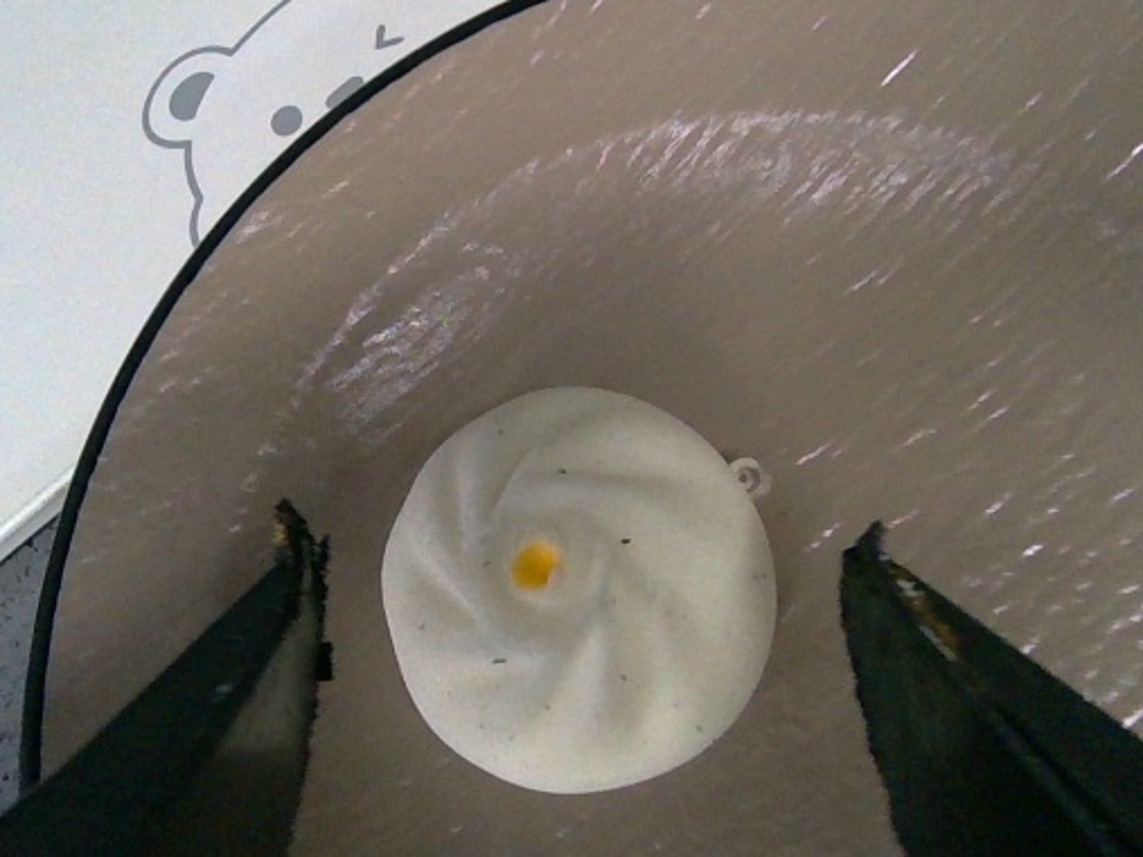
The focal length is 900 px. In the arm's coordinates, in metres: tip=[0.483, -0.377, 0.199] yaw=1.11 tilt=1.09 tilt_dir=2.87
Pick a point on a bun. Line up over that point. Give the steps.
Bun: pixel (580, 592)
Where the gripper would land: (606, 622)
Error right in the picture ~ -0.003 m
Error up in the picture ~ 0.004 m
Picture right, in the arm's axes = (cos(yaw), sin(yaw)) = (cos(1.11), sin(1.11)) = (0.445, 0.896)
Picture up, in the arm's axes = (-sin(yaw), cos(yaw)) = (-0.896, 0.445)
Move = error right * picture right + error up * picture up = -0.003 * (0.445, 0.896) + 0.004 * (-0.896, 0.445) = (-0.005, -0.001) m
New position = tip + move = (0.483, -0.377) + (-0.005, -0.001) = (0.478, -0.378) m
Length of the move = sqrt((-0.005)**2 + (-0.001)**2) = 0.005 m
Lined up before moving (within 0.02 m)? 0.005 < 0.02, so yes
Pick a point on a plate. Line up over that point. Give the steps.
Plate: pixel (900, 240)
Where the gripper would land: (606, 622)
Error right in the picture ~ 0.049 m
Error up in the picture ~ 0.062 m
Picture right, in the arm's axes = (cos(yaw), sin(yaw)) = (cos(1.11), sin(1.11)) = (0.445, 0.896)
Picture up, in the arm's axes = (-sin(yaw), cos(yaw)) = (-0.896, 0.445)
Move = error right * picture right + error up * picture up = 0.049 * (0.445, 0.896) + 0.062 * (-0.896, 0.445) = (-0.034, 0.071) m
New position = tip + move = (0.483, -0.377) + (-0.034, 0.071) = (0.449, -0.306) m
Length of the move = sqrt((-0.034)**2 + 0.071**2) = 0.079 m
Lined up before moving (within 0.02 m)? 0.079 >= 0.02, so no
